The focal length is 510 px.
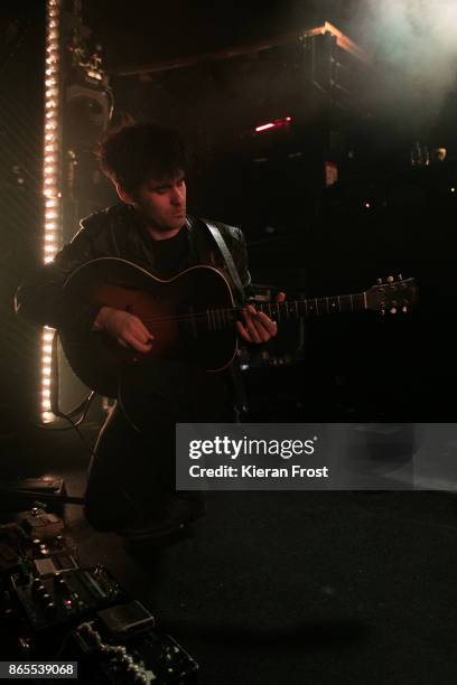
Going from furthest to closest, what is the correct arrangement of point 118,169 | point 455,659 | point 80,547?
point 118,169
point 80,547
point 455,659

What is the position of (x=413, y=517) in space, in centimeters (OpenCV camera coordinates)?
(87, 82, 241)

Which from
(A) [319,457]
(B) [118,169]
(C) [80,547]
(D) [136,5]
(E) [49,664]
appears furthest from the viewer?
(D) [136,5]

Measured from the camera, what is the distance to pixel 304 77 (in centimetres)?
677

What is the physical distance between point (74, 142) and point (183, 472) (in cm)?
263

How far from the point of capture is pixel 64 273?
2373 mm

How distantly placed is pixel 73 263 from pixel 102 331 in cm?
41

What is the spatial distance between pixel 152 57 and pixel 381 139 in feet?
10.5

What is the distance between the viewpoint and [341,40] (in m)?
6.99

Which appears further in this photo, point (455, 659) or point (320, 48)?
point (320, 48)

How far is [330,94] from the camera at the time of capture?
6793 millimetres

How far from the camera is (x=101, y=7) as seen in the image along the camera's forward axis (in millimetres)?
5727

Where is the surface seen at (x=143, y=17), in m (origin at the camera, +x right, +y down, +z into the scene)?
(-1.02, -3.94, 6.21)

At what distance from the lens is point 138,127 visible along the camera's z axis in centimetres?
263

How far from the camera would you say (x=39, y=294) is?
2.28 metres

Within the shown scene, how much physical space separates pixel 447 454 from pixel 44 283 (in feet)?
9.11

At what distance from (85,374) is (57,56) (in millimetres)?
2640

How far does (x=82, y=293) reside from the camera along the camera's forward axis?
7.52 feet

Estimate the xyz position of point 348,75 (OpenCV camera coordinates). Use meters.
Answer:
(1.70, -3.77, 7.25)

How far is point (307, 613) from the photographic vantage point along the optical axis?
1614mm

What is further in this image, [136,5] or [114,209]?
[136,5]

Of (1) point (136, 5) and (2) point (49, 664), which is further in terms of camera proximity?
(1) point (136, 5)

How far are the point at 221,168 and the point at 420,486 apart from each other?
417 centimetres
